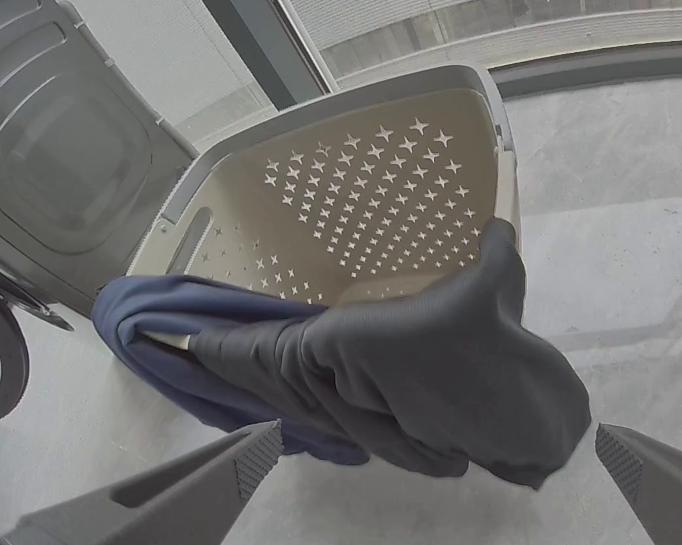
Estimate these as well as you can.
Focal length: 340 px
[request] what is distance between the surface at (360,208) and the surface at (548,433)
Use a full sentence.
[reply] Between the surface at (360,208) and the surface at (548,433), the distance is 35.9 centimetres.
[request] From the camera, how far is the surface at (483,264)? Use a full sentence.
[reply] The camera depth at the surface at (483,264) is 13.5 centimetres.
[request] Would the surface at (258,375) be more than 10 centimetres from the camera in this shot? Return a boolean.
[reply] True
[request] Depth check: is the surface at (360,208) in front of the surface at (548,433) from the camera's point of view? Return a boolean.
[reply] False
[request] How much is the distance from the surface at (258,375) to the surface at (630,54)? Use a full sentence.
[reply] The real-world distance between the surface at (258,375) and the surface at (630,54) is approximately 103.2 centimetres.
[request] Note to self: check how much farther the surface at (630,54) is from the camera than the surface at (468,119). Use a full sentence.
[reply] The surface at (630,54) is more remote from the camera than the surface at (468,119) by 26.2 centimetres.
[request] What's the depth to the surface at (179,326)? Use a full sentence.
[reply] Seen from the camera, the surface at (179,326) lies at a depth of 29.3 centimetres.
